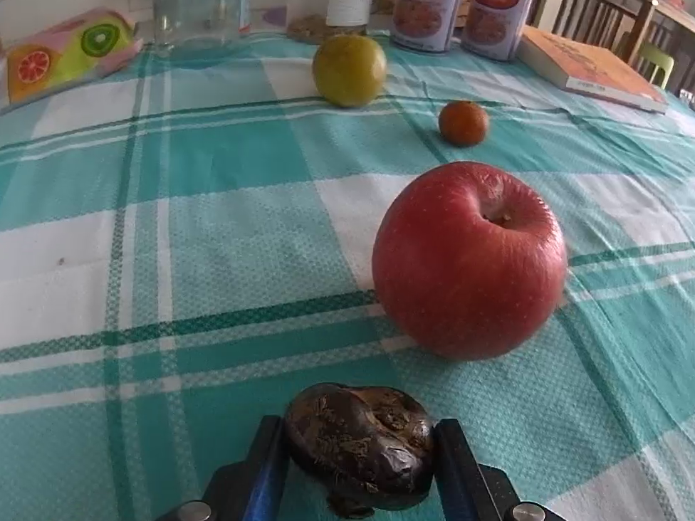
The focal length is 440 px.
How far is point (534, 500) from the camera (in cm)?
12.8
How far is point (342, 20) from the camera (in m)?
0.339
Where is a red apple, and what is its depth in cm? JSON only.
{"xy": [468, 258], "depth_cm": 12.1}
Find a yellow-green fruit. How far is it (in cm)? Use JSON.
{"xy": [349, 65], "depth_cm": 24.5}
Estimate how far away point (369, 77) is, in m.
0.251
